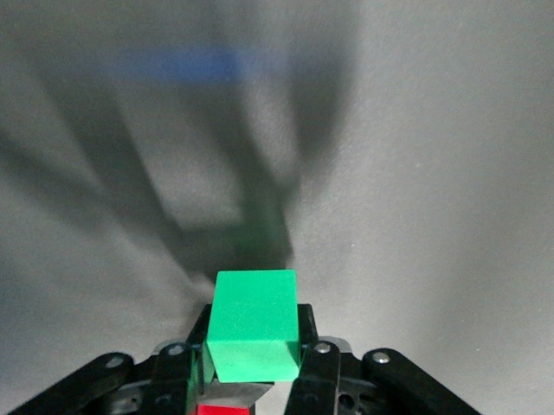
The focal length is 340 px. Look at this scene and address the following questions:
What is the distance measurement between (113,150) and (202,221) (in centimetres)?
4.4

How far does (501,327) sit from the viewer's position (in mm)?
233

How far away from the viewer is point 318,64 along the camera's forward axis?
10.3 centimetres

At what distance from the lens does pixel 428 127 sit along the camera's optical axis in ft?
0.40

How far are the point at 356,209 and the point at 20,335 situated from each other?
0.638ft

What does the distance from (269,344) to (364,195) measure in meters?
0.07

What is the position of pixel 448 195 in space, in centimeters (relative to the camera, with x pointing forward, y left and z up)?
(14.4, -7.3, 0.7)

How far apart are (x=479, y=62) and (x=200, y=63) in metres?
0.09

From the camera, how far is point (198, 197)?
0.13 meters

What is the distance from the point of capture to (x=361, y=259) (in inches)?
6.62

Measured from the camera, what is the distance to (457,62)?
10.6 centimetres

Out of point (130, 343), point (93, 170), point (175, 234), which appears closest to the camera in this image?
point (93, 170)

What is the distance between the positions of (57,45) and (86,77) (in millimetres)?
10

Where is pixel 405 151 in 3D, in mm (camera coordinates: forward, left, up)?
(127, -48, 23)

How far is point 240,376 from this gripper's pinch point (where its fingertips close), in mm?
27

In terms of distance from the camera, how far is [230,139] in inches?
4.60

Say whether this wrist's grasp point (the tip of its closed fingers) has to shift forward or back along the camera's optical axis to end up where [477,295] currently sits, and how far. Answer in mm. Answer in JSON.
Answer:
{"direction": "forward", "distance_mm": 37}

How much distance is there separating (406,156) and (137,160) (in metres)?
0.10

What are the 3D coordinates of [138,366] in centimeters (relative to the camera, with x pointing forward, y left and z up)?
(11.7, 5.0, -5.5)

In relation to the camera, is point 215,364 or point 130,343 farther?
point 130,343

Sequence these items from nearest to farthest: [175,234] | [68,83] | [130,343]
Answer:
[68,83]
[175,234]
[130,343]

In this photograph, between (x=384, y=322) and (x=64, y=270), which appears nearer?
(x=64, y=270)

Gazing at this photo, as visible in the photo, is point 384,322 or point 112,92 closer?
point 112,92

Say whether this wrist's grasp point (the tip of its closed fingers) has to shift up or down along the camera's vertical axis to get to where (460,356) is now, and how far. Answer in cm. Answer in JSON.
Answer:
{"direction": "down", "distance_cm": 5.2}

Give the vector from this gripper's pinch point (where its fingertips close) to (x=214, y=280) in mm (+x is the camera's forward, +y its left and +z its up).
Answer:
(4, 22, 27)

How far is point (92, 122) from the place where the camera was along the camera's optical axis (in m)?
0.11

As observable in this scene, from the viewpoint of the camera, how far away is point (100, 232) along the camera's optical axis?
0.14 metres
